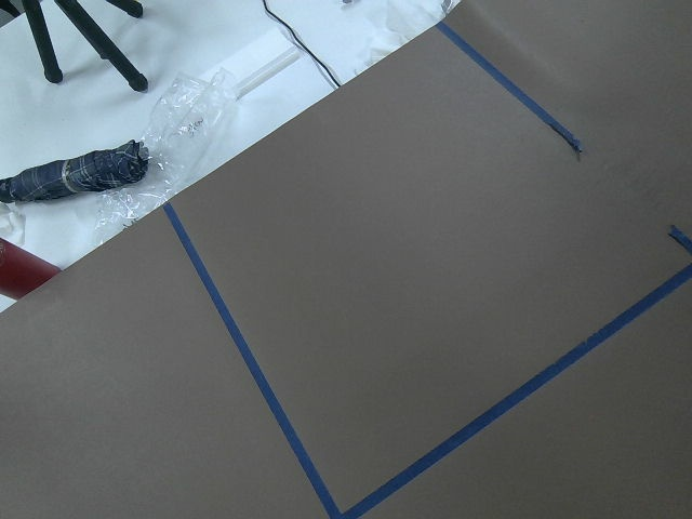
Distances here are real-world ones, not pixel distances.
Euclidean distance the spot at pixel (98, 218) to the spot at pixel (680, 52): 768 mm.
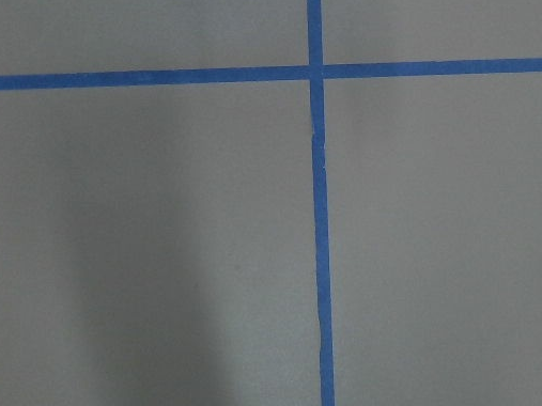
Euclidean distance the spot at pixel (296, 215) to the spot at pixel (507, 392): 211 mm.
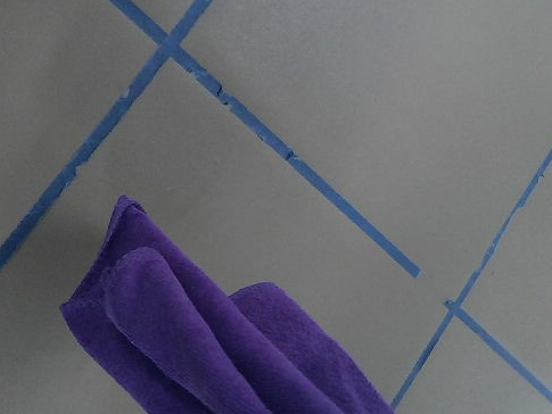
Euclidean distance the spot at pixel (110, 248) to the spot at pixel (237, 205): 144 mm.
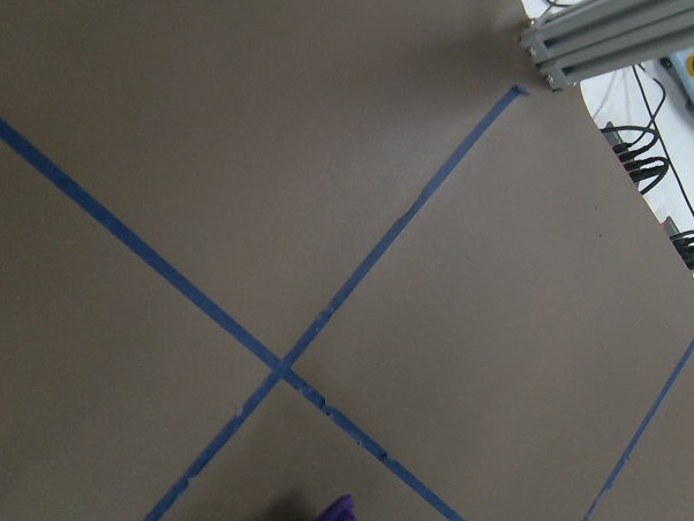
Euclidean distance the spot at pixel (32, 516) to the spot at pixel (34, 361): 103 mm.
